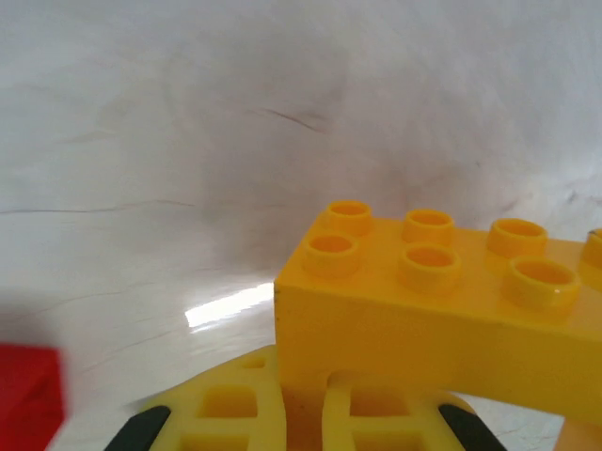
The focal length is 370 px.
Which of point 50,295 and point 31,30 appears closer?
point 31,30

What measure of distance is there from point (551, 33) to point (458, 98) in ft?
0.085

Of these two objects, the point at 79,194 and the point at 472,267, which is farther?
the point at 79,194

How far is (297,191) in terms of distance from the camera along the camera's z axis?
104mm

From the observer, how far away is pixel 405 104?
9.6cm

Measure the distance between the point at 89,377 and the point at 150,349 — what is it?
0.025 m

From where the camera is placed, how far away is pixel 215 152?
0.326ft

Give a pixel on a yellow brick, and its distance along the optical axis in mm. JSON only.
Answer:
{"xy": [442, 329], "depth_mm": 58}

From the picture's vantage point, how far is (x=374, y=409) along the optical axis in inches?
2.76

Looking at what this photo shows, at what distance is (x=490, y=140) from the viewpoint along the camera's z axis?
10.0cm

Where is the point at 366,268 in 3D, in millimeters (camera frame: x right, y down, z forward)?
(13, 8, 67)

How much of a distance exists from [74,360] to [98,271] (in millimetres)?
37

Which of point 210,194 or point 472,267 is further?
point 210,194

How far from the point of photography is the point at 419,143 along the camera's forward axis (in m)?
0.100

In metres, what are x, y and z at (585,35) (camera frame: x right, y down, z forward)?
(0.072, -0.048, 0.091)

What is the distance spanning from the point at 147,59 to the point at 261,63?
0.028 meters

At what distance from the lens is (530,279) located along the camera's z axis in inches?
2.23

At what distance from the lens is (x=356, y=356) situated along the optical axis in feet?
0.213
